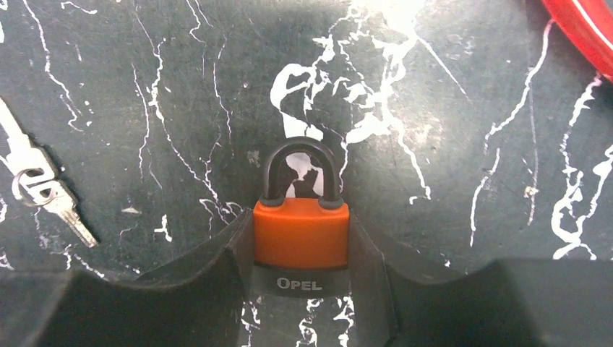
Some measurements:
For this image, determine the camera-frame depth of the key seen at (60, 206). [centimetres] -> The key seen at (60, 206) lies at roughly 15.4 cm from the camera.
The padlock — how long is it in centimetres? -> Based on the photo, the length of the padlock is estimated at 6.9 cm.
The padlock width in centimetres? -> Width-wise, the padlock comes in at 4.0 cm.
